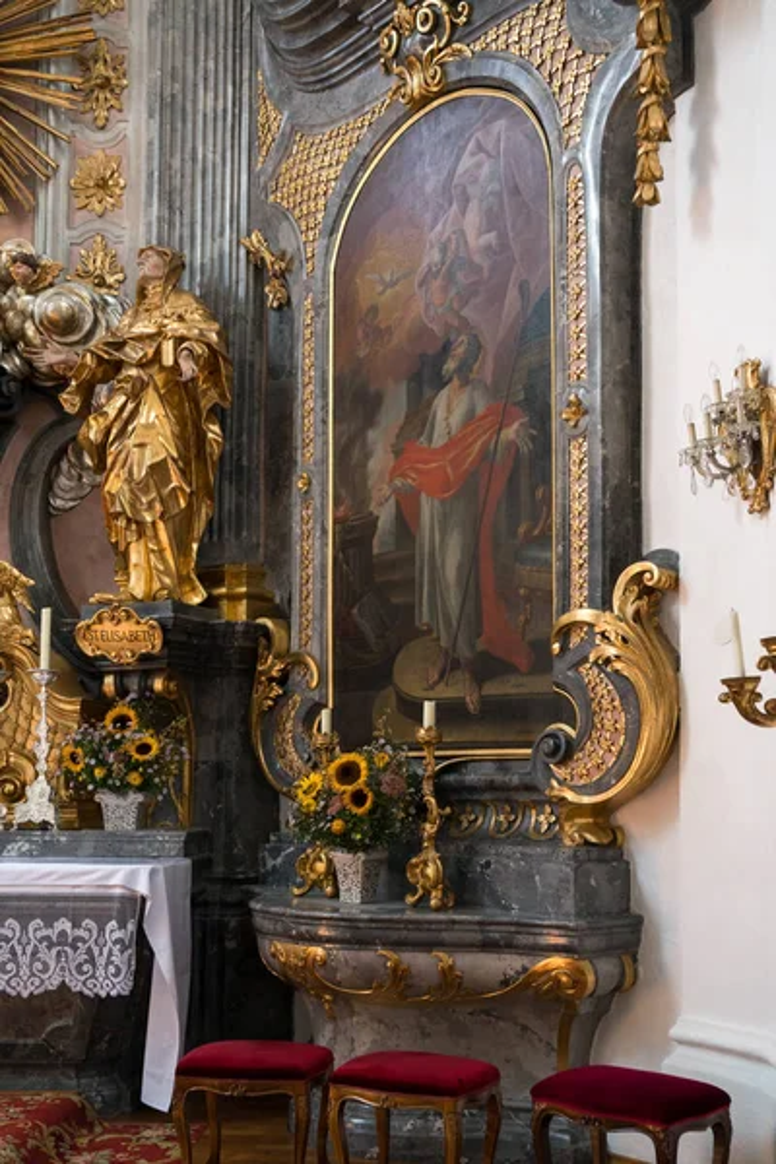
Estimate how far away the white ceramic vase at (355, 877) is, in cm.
672.3
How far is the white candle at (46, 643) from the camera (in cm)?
755.1
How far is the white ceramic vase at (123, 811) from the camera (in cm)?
752.7
